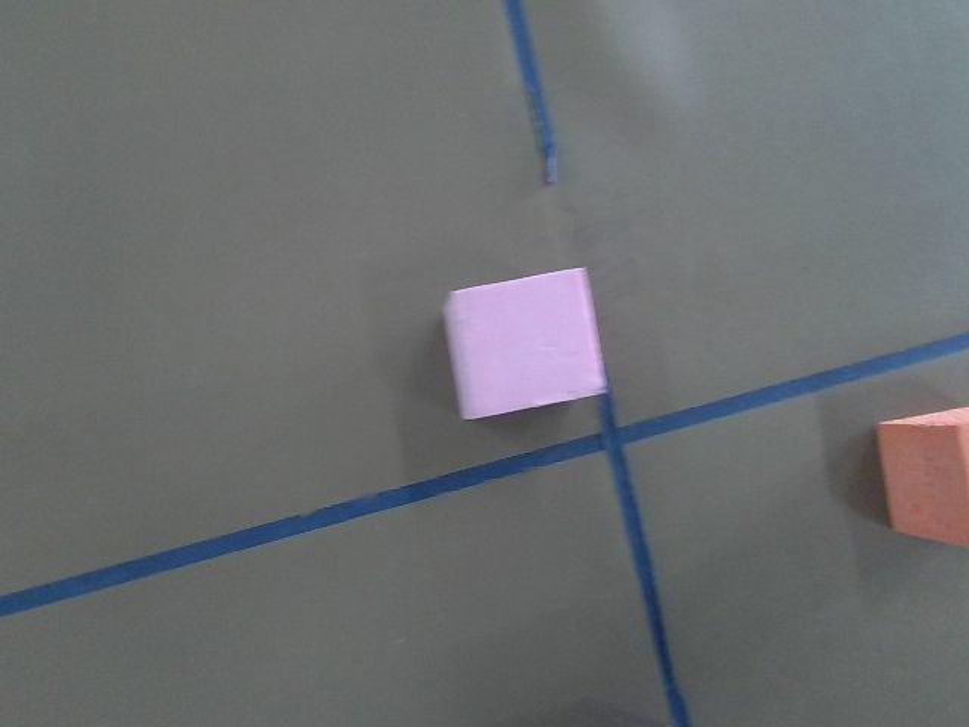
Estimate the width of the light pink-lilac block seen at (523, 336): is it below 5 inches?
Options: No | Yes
Yes
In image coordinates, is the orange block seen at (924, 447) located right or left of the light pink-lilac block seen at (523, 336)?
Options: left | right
right
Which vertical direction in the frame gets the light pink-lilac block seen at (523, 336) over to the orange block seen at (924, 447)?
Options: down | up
down
